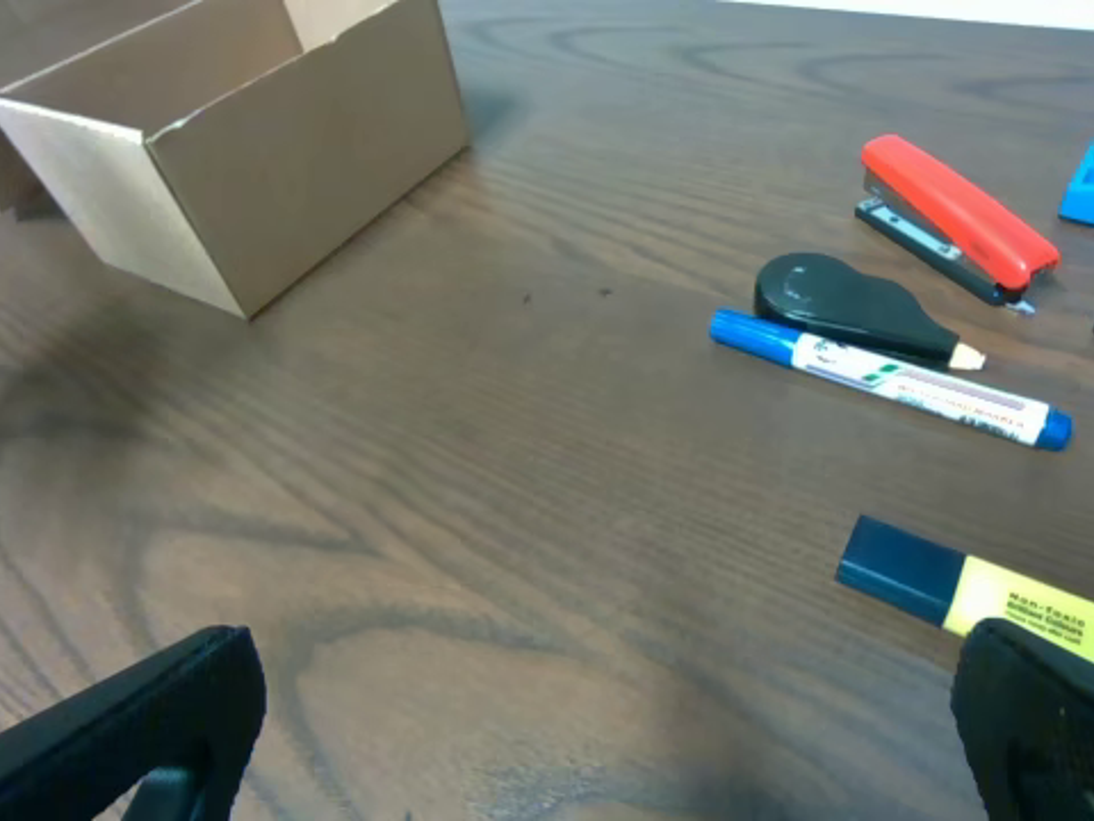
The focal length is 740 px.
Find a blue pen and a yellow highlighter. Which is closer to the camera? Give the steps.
Blue pen: pixel (1024, 420), depth ≈ 26.2 cm
Yellow highlighter: pixel (937, 582), depth ≈ 22.0 cm
Compare the depths: 22.0 < 26.2
Closer to the camera: yellow highlighter
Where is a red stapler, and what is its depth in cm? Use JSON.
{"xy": [928, 208], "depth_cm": 32.6}
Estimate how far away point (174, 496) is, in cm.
30.2
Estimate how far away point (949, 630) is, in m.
0.226
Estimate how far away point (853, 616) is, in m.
0.233
